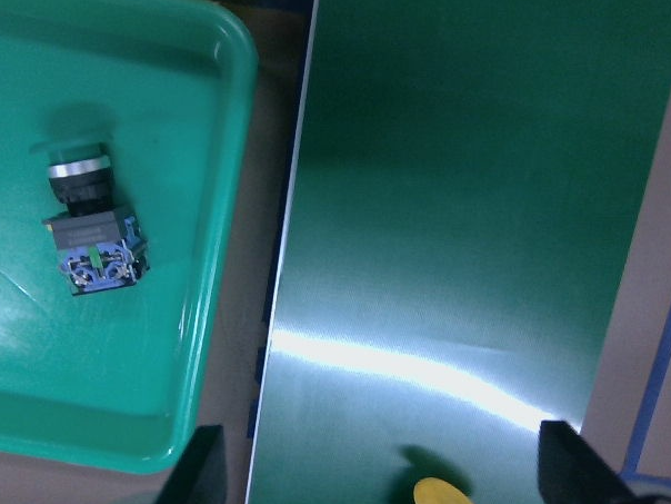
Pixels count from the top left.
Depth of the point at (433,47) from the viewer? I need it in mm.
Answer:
Maybe 197 millimeters.
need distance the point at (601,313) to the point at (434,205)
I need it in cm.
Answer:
~8.7 centimeters
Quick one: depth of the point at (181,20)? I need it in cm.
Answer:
Somewhere near 24.1 centimeters.
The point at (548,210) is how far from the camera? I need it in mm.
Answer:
Roughly 212 millimeters from the viewpoint.
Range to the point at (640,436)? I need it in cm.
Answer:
Looks like 31.3 centimeters.
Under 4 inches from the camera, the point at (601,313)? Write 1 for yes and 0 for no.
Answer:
0
